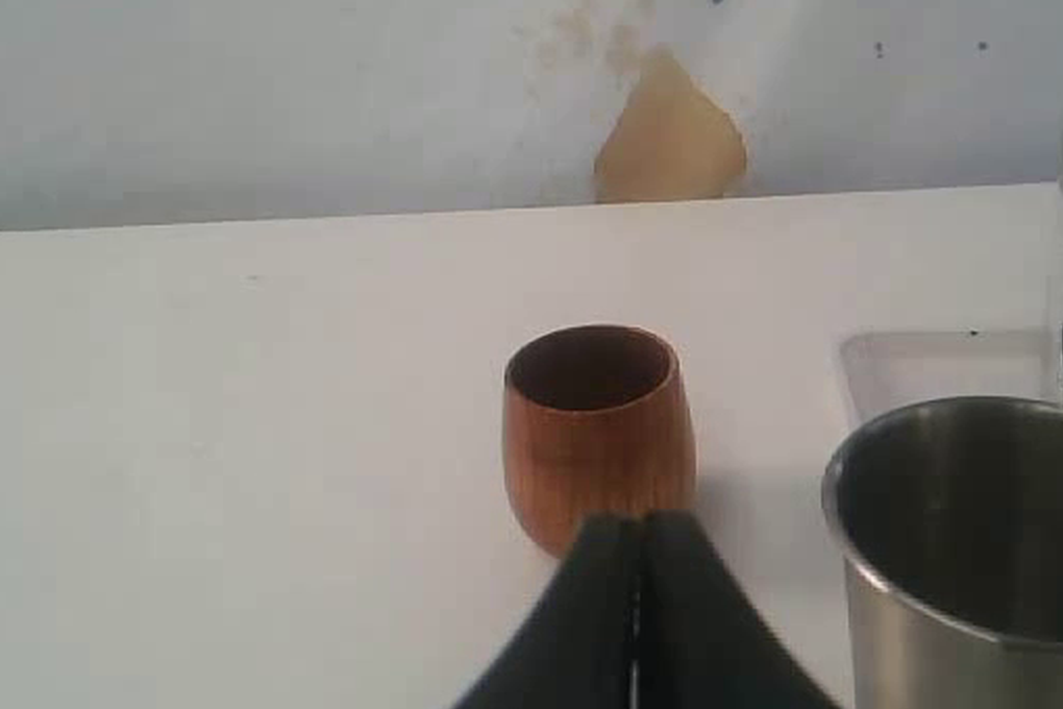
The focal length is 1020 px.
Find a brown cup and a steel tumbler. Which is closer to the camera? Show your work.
Brown cup: at (595, 449), depth ≈ 35.7 cm
Steel tumbler: at (1028, 678), depth ≈ 22.9 cm
Compare the depths: 22.9 < 35.7
Closer: steel tumbler
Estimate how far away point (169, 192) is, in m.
0.745
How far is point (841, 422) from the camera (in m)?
0.478
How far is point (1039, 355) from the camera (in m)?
0.518
